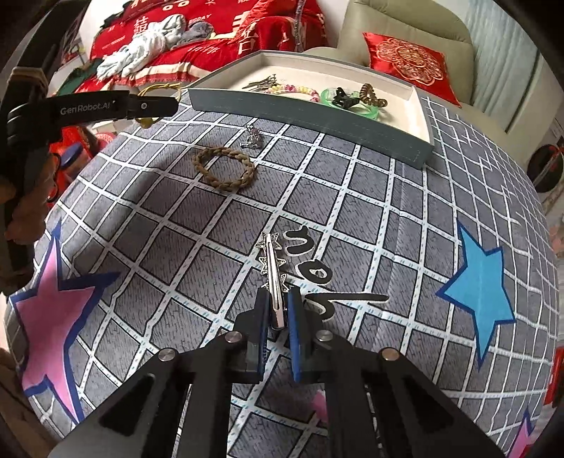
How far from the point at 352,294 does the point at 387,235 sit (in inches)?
2.21

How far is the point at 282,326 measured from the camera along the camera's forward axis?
11.8 centimetres

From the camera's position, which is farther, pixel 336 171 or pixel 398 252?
pixel 336 171

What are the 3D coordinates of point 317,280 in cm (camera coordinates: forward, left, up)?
(13.7, -2.7, -2.6)

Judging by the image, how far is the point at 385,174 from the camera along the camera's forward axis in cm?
18.1

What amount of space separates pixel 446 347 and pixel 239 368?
150mm

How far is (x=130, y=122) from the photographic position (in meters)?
1.115

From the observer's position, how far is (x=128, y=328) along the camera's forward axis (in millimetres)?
119

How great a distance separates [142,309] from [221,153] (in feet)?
0.498

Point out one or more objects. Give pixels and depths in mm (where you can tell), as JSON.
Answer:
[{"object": "silver star hair clip", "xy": [270, 261], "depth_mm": 138}, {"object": "braided band", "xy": [225, 168]}]

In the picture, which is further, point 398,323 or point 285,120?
point 285,120

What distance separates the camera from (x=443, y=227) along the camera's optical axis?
15.5 centimetres

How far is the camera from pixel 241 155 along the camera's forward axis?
0.181 m

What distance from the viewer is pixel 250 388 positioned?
105mm

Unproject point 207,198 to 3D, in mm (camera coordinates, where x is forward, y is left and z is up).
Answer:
(168, 56, 35)

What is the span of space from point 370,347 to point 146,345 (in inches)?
5.76

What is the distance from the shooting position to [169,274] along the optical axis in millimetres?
138

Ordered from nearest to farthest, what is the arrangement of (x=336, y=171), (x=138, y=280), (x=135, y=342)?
(x=135, y=342)
(x=138, y=280)
(x=336, y=171)
